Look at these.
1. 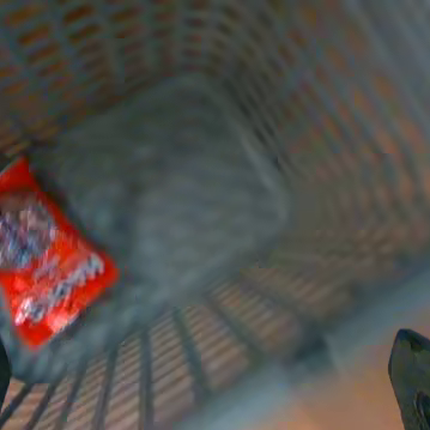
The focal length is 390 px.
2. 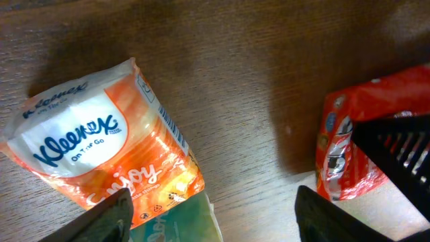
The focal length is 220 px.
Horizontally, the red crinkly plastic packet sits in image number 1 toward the left.
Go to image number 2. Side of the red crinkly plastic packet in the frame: right.
